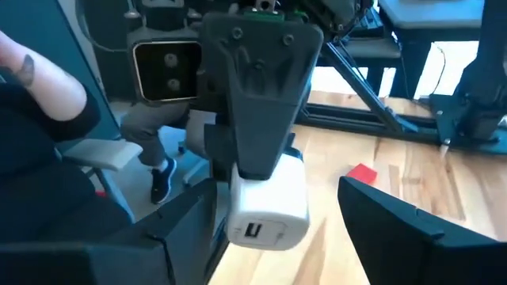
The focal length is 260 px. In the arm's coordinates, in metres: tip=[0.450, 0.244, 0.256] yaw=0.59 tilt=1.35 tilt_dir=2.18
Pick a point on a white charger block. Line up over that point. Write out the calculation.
White charger block: at (265, 202)
Spot straight below the gripper: (283, 186)
Offset right in the picture ~ -0.008 m
Offset up in the picture ~ -0.010 m
Picture right, in the arm's axes = (cos(yaw), sin(yaw)) = (cos(0.59), sin(0.59)) = (0.831, 0.556)
Picture up, in the arm's axes = (-sin(yaw), cos(yaw)) = (-0.556, 0.831)
Move = offset right * picture right + offset up * picture up = -0.008 * (0.831, 0.556) + (-0.010) * (-0.556, 0.831) = (-0.001, -0.013) m
Goal = tip + move = (0.450, 0.244) + (-0.001, -0.013) = (0.449, 0.231) m
Length of the move = sqrt((-0.001)**2 + (-0.013)**2) = 0.013 m
Lined up before moving (within 0.02 m)? 0.013 < 0.02, so yes
